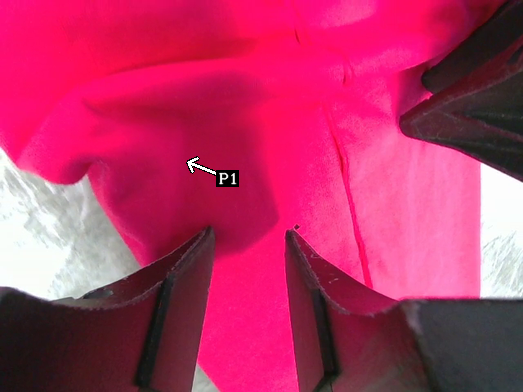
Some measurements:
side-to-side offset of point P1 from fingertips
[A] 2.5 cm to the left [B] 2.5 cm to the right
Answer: [A]
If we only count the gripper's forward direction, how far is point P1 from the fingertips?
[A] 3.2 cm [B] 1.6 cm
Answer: [B]
